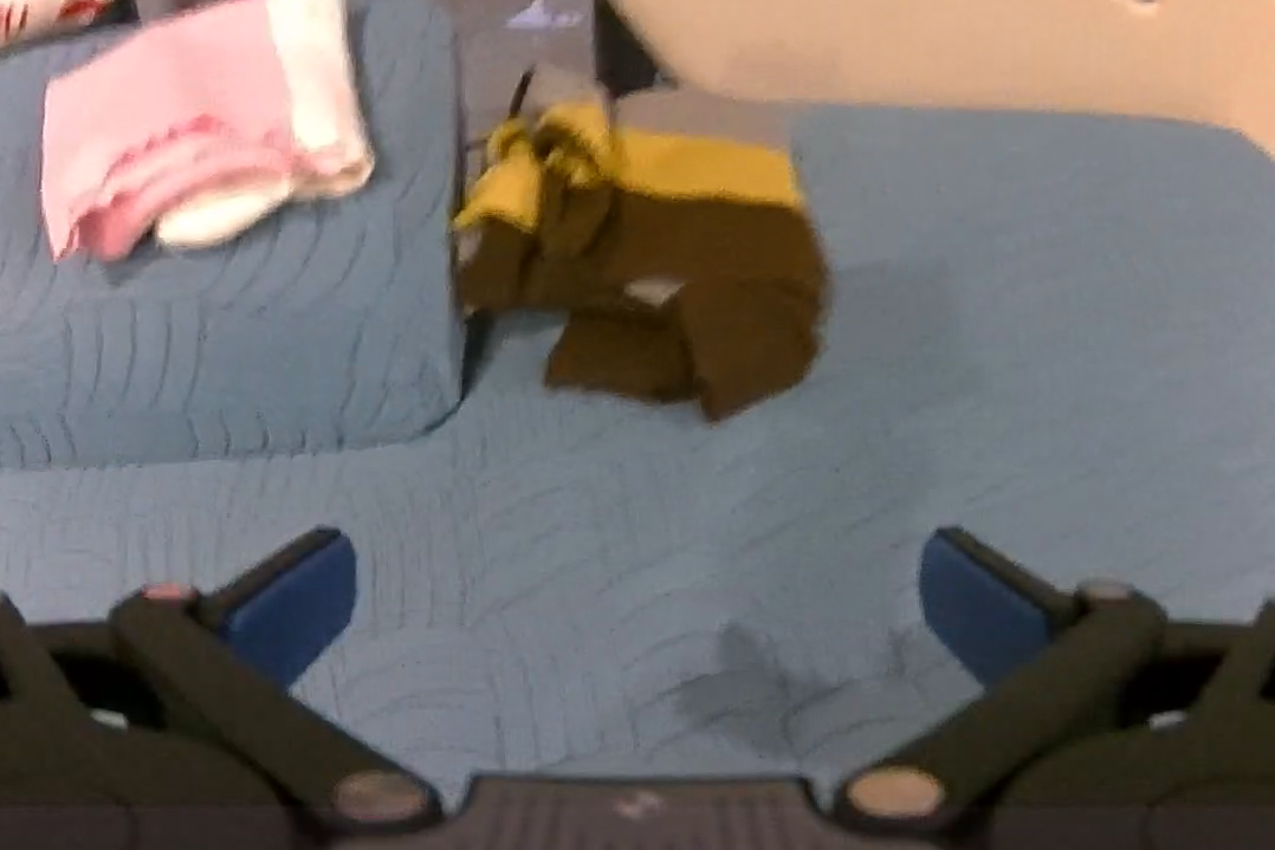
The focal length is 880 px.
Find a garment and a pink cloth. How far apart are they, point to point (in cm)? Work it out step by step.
Garment: pixel (655, 224), depth ≈ 55.4 cm
Pink cloth: pixel (182, 111), depth ≈ 53.8 cm
Difference in the image plane ≈ 33.7 cm
Depth difference = 55.4 - 53.8 = 1.6 cm
Total distance = sqrt(difference in the image plane^2 + depth difference^2) = sqrt(33.7^2 + 1.6^2) = 33.7 cm
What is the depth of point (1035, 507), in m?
0.583
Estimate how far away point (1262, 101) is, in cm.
87.7
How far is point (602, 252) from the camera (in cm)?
55.6
